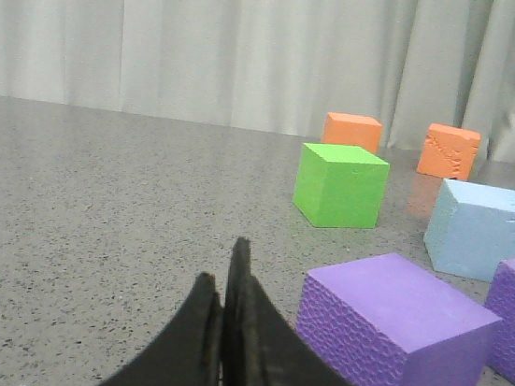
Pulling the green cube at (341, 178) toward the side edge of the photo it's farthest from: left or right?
left
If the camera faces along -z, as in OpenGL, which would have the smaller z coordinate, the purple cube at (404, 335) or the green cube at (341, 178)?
the green cube
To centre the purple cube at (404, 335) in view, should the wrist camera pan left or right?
right
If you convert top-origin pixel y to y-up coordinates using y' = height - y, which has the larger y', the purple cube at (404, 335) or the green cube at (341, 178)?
the green cube
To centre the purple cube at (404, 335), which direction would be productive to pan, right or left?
right
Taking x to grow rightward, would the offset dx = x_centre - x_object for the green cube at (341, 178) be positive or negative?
negative
